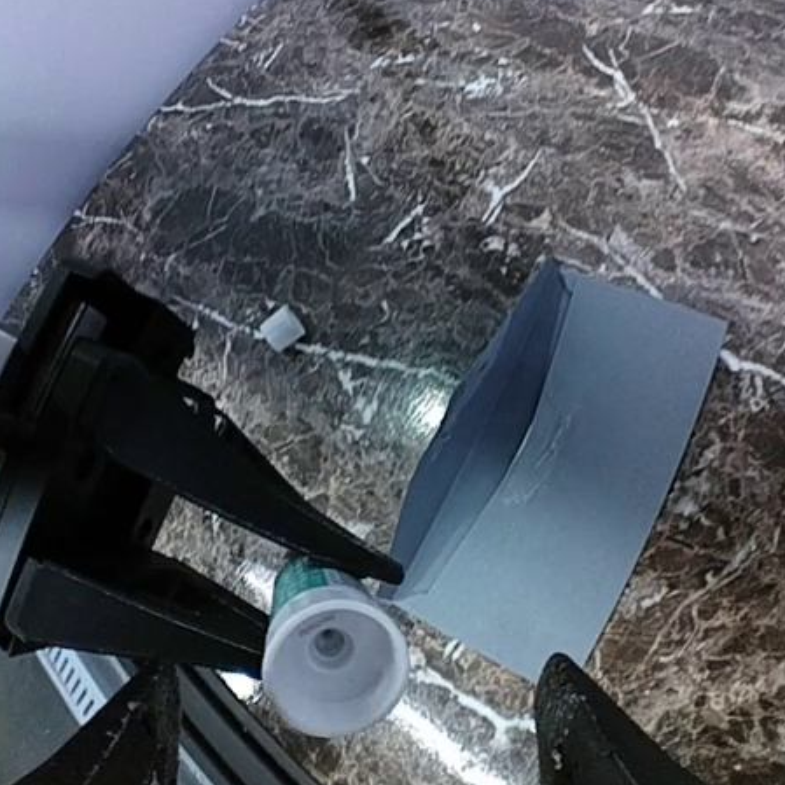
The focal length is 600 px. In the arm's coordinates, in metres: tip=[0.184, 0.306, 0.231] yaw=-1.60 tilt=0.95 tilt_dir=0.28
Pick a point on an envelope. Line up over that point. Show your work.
Envelope: at (583, 471)
Spot straight below the gripper: (358, 688)
Offset right in the image ≈ 0.036 m
Offset up in the image ≈ 0.092 m
Image right, in the arm's axes = (cos(yaw), sin(yaw)) = (cos(-1.60), sin(-1.60)) = (-0.029, -1.000)
Image up, in the arm's axes = (-sin(yaw), cos(yaw)) = (1.000, -0.029)
Move = offset right · image right + offset up · image up = 0.036 · (-0.029, -1.000) + 0.092 · (1.000, -0.029) = (0.091, -0.039) m
Target = tip + move = (0.184, 0.306) + (0.091, -0.039) = (0.275, 0.267) m
Distance to move = √(0.091² + (-0.039)²) = 0.099 m
Lined up to begin with (within 0.02 m)? 0.099 ≥ 0.02, so no
